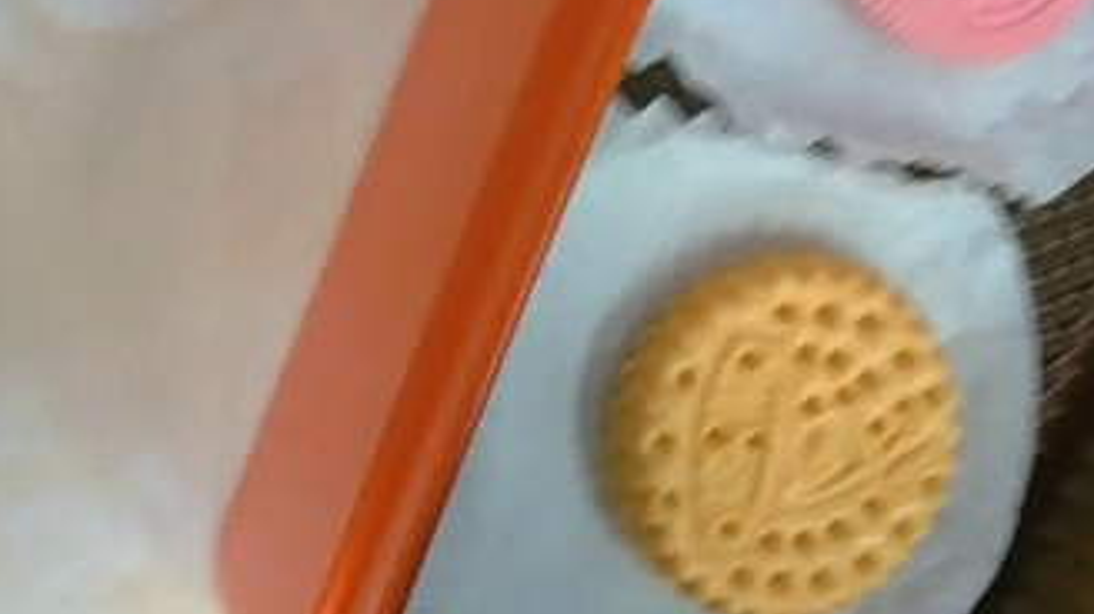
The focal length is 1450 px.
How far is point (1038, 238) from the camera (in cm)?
19.7
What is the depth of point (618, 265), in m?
0.17
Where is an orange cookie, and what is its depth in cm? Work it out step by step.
Pixel: (785, 422)
Endpoints: (655, 565), (912, 308)
Apparent span = sqrt((912 - 655)^2 + (565 - 308)^2) = 363 px
Actual span ≈ 4.7 cm
Depth = focal length * actual span / apparent span = 1450 * 4.7 / 363 = 18.8 cm
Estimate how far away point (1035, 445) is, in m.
0.20
